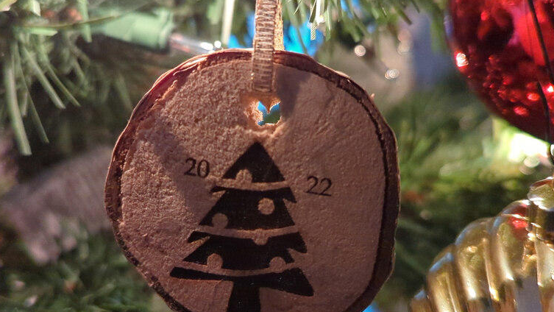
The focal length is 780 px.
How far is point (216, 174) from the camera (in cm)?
18.5
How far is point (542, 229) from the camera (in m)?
0.177
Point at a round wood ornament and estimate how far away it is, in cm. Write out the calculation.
Pixel: (256, 196)
Endpoints: (135, 112), (383, 281)
Span in pixels = √((383 - 135)² + (281 - 112)²) = 300 px
Actual span ≈ 7.1 cm
Distance = focal length × actual span / span in pixels = 780 × 7.1 / 300 = 18.5 cm
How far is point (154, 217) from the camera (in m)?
0.189
